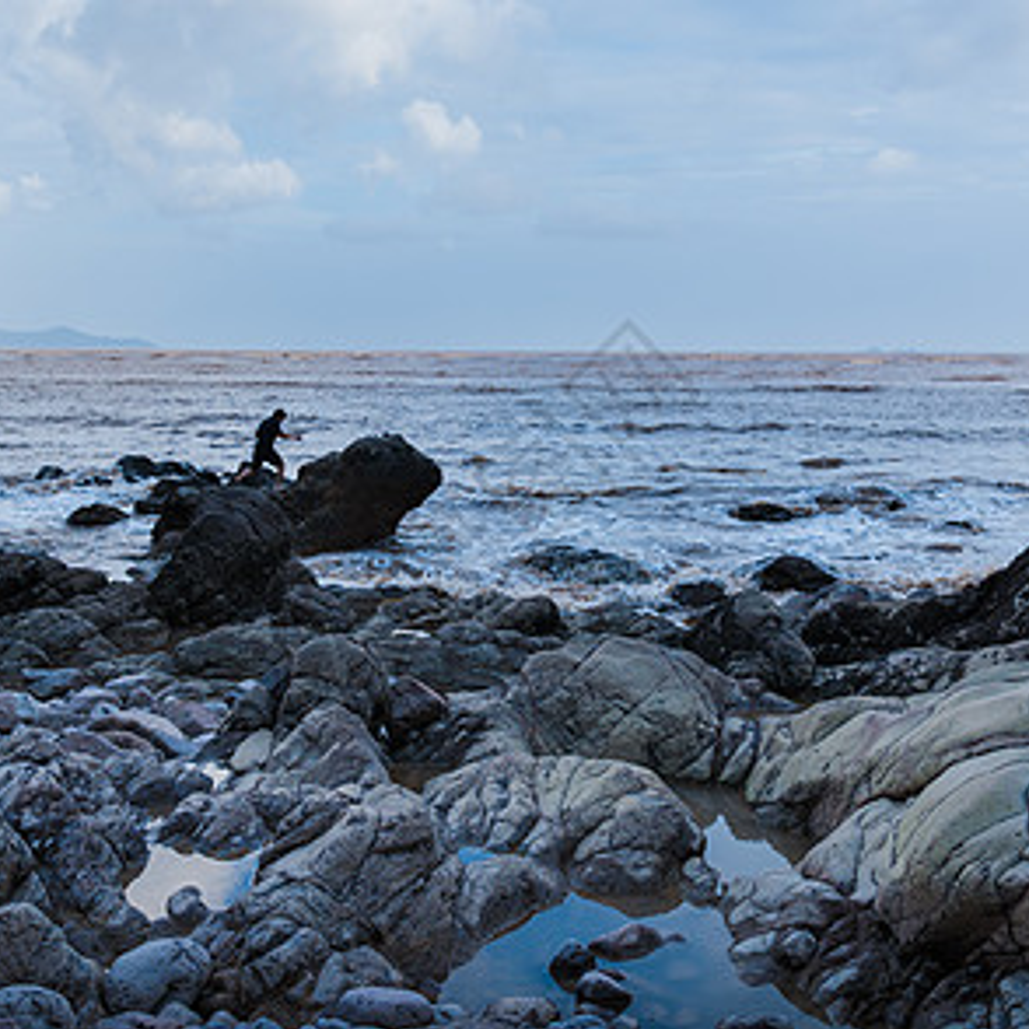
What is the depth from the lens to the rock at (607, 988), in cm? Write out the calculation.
Edge pixels: (574, 986), (633, 1001)
True size across the view ≈ 31.7 cm
Size in the image = √((633 - 574)² + (1001 - 986)²) = 61 px
Focal length ≈ 1220 px
Distance from the camera = focal length × true size / size in the image = 1220 × 31.7 / 61 = 634.0 cm
